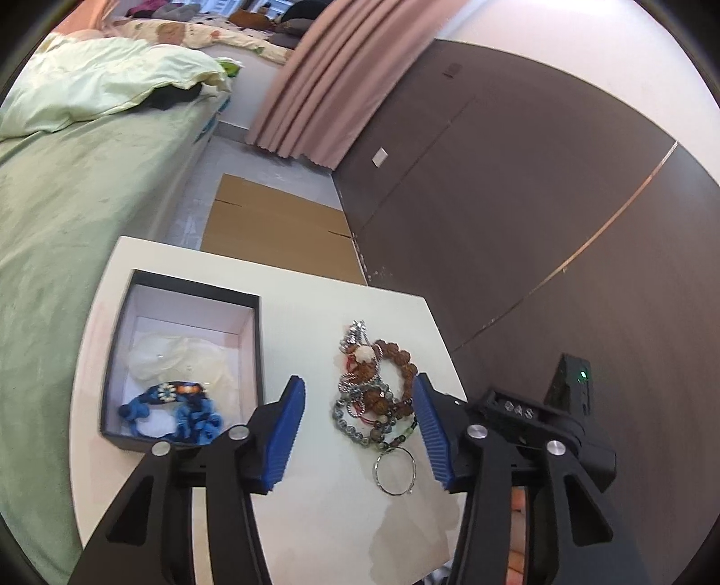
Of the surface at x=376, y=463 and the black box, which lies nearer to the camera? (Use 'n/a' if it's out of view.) The black box.
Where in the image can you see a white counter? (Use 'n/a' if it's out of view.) x=315, y=306
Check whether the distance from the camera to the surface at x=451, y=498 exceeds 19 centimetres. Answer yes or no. Yes.
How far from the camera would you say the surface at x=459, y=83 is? 87.4 centimetres.
